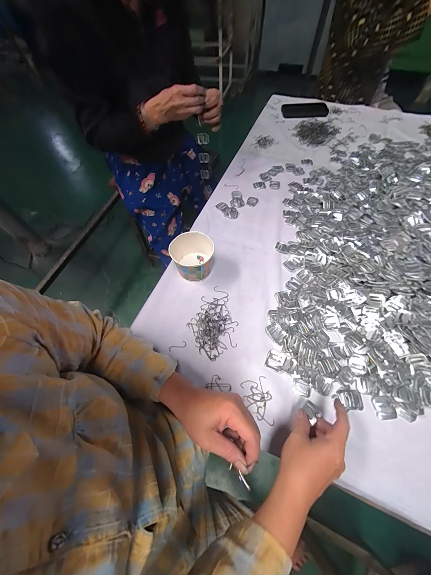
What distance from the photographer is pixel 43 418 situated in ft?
0.602

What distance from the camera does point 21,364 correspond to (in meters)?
0.187

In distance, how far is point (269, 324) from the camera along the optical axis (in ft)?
1.458

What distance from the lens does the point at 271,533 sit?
0.759 feet

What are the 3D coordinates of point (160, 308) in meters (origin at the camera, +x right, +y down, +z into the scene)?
(-0.118, 0.044, 0.469)

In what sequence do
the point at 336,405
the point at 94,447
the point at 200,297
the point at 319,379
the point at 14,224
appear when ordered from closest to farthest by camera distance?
the point at 94,447
the point at 336,405
the point at 319,379
the point at 200,297
the point at 14,224

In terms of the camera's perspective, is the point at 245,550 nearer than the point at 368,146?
Yes

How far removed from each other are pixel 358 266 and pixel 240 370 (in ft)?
1.098

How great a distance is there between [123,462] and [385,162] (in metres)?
0.906

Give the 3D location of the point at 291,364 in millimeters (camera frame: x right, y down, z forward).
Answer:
(140, 142, 404)

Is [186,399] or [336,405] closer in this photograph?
[186,399]

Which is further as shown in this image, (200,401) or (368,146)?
(368,146)

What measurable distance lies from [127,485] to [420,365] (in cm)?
48.9

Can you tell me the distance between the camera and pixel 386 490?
1.043 feet

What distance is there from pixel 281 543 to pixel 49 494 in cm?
23.0

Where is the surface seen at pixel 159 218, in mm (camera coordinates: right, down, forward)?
(-215, -263, 838)

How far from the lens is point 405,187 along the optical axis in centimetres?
56.7

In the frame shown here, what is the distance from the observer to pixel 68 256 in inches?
43.66

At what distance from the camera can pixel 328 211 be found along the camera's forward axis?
572mm

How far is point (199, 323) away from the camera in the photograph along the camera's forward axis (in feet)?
1.486

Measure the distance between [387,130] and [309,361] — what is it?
0.897m

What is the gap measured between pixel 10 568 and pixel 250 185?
2.470 ft

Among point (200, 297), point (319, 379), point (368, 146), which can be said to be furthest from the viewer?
point (368, 146)
